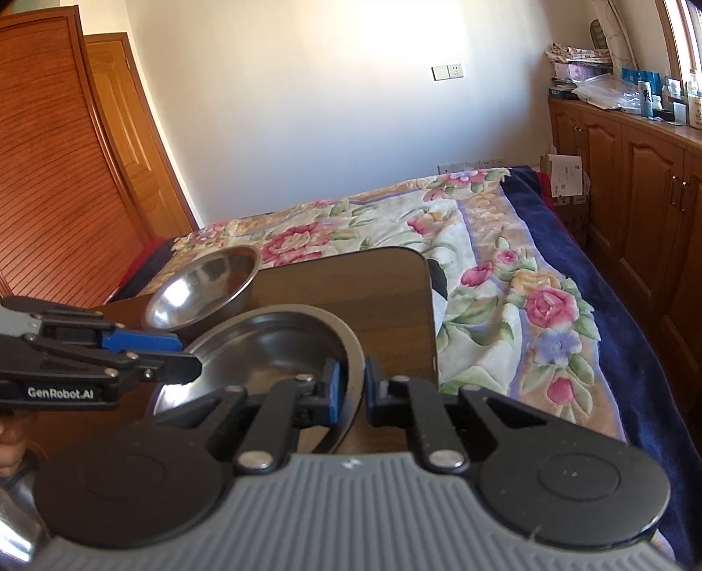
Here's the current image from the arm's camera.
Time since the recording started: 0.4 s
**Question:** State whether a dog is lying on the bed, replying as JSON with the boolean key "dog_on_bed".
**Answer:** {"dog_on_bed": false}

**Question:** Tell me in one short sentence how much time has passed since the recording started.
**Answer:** 0.4 s have passed since the recording started.

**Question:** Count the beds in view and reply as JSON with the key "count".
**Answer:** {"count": 1}

**Question:** delta depth point (176, 242) vs point (455, 304)? (Unit: centimetres)
**Answer:** Around 71.4 cm deeper.

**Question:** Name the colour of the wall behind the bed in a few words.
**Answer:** White

**Question:** How far does the camera sit from point (266, 199)? (Unit: centimetres)
**Answer:** 211.2 cm from the camera.

